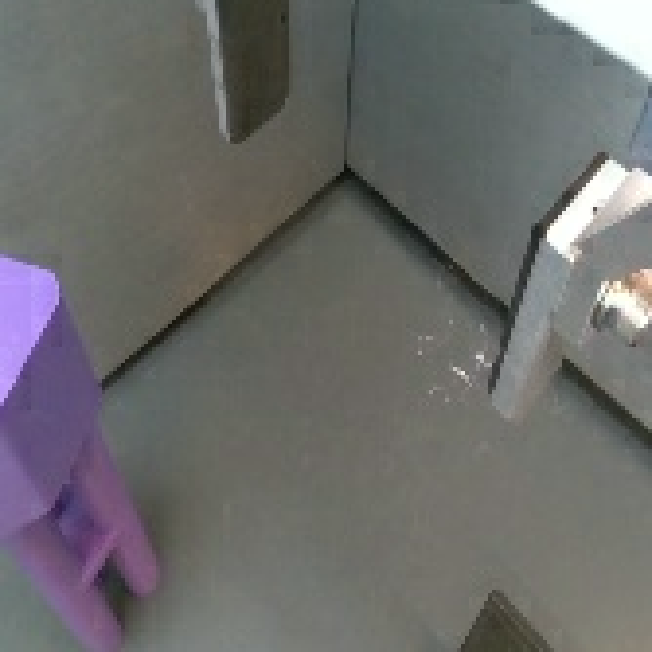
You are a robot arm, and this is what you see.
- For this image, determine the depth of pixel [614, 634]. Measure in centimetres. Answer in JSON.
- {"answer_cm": 27.4}
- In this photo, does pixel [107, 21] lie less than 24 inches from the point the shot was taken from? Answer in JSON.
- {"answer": true}
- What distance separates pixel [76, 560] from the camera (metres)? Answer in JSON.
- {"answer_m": 0.229}
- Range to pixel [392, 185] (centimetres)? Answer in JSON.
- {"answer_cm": 40.0}
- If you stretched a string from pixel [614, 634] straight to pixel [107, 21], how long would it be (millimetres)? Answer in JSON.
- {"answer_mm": 346}
